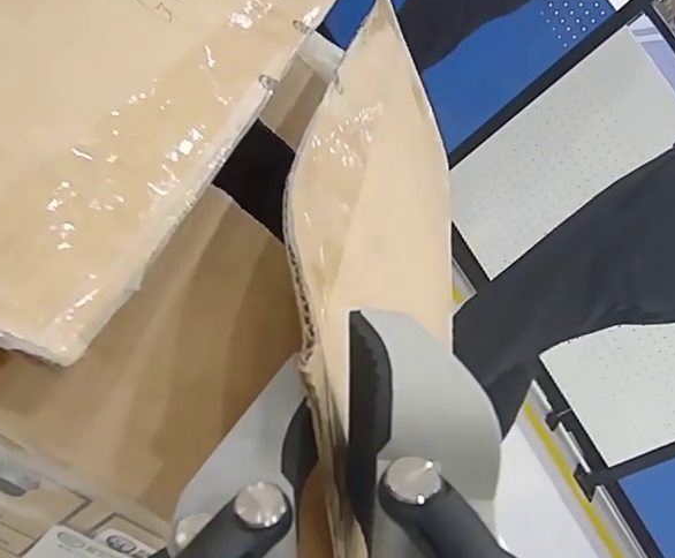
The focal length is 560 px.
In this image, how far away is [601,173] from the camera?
2.121 meters

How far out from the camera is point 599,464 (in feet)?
7.472

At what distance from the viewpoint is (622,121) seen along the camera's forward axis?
205.8cm

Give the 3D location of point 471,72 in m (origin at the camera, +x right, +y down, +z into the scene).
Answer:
(0.536, -0.825, 2.325)

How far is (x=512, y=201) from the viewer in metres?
2.323

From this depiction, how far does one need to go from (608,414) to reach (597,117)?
1188mm

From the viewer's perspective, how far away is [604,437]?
2256 mm

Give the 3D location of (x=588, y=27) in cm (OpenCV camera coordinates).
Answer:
(91.5, -91.6, 207.4)

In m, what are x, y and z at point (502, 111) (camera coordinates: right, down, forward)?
(0.654, -0.655, 2.280)

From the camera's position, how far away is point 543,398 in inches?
91.96

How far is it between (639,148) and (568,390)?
1005 millimetres

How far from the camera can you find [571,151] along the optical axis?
85.30 inches

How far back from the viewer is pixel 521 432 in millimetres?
2049

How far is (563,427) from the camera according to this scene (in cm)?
232.7
